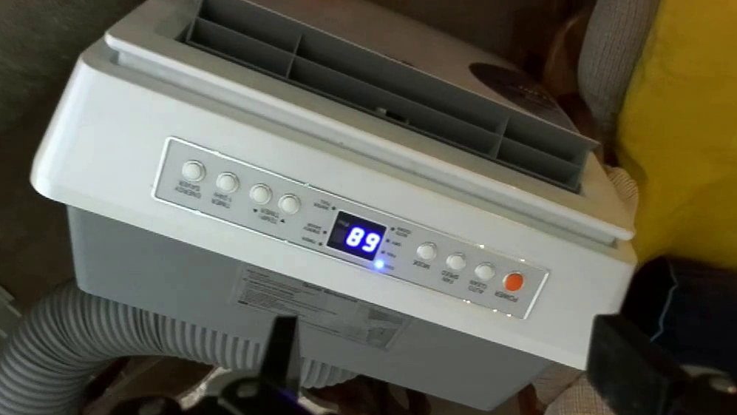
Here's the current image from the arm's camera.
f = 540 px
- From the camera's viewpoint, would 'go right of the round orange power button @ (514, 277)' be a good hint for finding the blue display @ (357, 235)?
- No
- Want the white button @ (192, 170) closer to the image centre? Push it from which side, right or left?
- Left
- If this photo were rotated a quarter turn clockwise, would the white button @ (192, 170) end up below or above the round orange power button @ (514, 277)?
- Above
